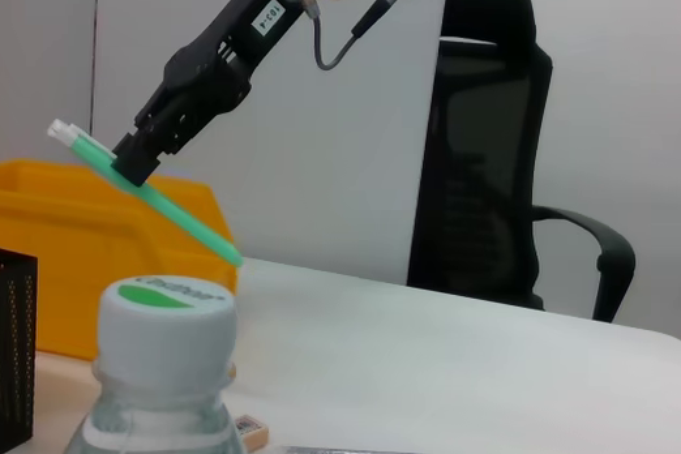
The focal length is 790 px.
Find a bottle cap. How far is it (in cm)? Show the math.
Pixel: (166, 326)
Endpoints: (98, 336), (235, 336)
Apparent span = 235 − 98 = 137 px
Physical span ≈ 3.1 cm
Distance from the camera = focal length × physical span ÷ apparent span = 790 × 3.1 ÷ 137 = 17.9 cm
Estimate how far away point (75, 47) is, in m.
0.896
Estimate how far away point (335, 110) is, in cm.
88.8
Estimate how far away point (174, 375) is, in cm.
17.5
